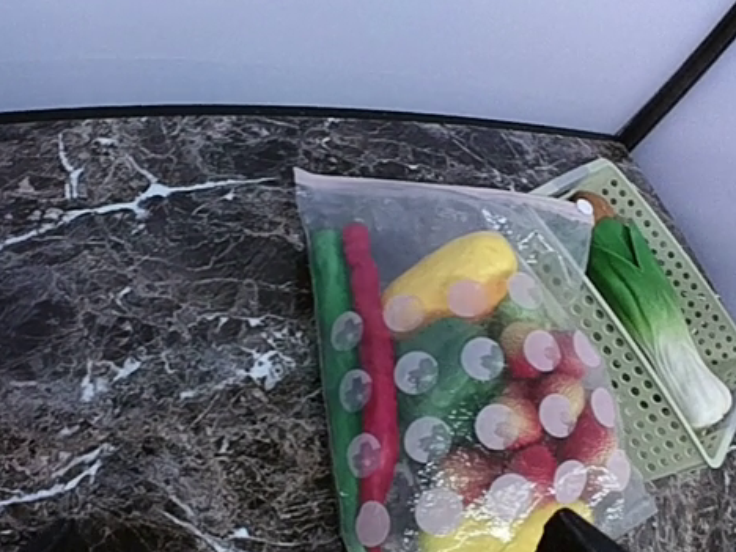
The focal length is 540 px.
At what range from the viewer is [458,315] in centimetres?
32.8

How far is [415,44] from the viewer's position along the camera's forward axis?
52.5cm

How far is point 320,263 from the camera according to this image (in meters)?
0.389

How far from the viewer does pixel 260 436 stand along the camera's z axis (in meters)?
0.327

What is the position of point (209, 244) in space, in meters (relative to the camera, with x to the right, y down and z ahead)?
(-0.116, -0.023, 0.386)

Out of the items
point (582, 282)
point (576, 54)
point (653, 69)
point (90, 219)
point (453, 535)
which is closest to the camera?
point (453, 535)

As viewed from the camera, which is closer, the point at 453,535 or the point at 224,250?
the point at 453,535

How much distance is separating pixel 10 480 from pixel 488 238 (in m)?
0.332

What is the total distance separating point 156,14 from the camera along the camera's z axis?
37.7 cm

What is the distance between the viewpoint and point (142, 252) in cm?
35.8

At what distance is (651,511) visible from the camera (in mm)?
315

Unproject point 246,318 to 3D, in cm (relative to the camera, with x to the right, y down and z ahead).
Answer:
(-8.4, 3.0, 36.7)

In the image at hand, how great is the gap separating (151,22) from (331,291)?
10.34 inches

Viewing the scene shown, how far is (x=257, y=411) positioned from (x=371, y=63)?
36.8cm

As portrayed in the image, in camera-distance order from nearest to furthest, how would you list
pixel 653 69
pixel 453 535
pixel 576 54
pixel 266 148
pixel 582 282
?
pixel 453 535
pixel 582 282
pixel 266 148
pixel 576 54
pixel 653 69

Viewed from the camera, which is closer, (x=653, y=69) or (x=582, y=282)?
(x=582, y=282)

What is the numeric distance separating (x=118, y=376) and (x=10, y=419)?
75 millimetres

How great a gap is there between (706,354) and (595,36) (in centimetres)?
41.2

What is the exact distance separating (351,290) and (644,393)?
267 mm

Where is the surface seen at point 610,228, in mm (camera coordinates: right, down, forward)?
(253, -47, 522)

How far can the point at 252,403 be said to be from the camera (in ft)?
1.105

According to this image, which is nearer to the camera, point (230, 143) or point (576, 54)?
point (230, 143)

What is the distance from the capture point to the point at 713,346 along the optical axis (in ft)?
1.743
